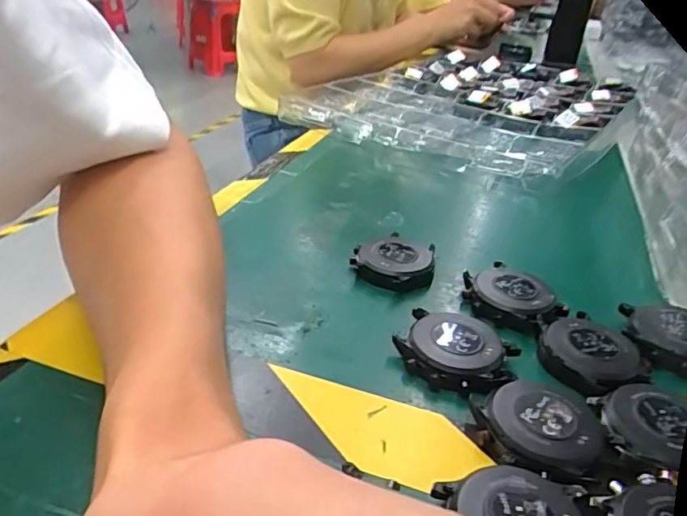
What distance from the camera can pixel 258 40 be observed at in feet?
3.246

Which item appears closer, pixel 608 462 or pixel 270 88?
pixel 608 462

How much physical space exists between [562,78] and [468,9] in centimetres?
21.6

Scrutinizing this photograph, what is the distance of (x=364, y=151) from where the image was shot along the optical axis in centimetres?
50.5

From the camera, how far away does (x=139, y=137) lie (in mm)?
259

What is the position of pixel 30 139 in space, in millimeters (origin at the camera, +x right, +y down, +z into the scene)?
(-130, -49, 226)

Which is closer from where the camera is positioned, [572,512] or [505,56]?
[572,512]

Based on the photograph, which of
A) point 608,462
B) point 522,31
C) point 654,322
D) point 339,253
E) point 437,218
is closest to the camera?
point 608,462

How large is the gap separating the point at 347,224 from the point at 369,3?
3.073 feet

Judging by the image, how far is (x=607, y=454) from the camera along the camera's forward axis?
0.200 m

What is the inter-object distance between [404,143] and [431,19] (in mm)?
516

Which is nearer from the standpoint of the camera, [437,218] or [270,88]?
[437,218]

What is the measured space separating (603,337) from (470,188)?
8.55 inches

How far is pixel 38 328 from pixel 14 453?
2.79 inches

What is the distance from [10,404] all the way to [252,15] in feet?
3.040

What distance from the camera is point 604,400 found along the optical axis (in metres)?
0.224

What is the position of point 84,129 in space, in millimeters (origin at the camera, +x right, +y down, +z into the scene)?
(-112, -56, 235)

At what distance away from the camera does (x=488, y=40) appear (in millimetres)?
942

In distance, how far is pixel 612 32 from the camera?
125.9 centimetres

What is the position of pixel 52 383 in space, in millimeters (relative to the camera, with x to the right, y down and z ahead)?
(-121, 52, 225)

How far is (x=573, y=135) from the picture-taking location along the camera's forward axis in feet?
1.794

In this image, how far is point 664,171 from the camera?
0.378 m

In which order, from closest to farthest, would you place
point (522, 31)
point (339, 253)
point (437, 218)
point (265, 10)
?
point (339, 253), point (437, 218), point (265, 10), point (522, 31)
